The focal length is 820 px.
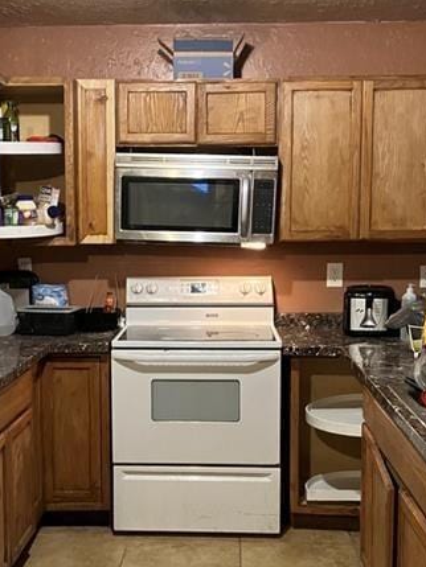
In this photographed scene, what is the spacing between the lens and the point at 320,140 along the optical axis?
379cm

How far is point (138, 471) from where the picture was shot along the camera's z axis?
3.57 meters

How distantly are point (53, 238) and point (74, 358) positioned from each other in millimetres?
637

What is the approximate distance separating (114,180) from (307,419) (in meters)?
1.39

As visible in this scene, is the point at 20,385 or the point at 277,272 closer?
the point at 20,385

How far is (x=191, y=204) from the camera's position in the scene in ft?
12.5

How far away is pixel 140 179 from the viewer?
376 centimetres

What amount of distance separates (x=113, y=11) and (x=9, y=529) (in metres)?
2.32

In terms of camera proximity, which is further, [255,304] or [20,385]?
[255,304]

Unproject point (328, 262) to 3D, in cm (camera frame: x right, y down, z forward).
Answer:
(58, -10, 415)

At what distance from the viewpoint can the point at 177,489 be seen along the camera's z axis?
3.56 m

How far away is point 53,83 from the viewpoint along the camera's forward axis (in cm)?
382

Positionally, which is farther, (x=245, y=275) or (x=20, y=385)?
(x=245, y=275)

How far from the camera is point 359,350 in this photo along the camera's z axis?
133 inches

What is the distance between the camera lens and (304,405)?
12.0 feet

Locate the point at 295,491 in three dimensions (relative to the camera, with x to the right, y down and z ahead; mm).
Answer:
(371, 932, 3651)

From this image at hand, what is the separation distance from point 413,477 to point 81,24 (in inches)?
111

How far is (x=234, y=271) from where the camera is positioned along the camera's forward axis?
416 centimetres

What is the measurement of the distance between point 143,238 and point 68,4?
3.52ft

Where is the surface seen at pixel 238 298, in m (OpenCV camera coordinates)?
(0.13, 0.07, 4.06)

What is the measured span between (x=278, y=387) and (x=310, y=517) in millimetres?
639
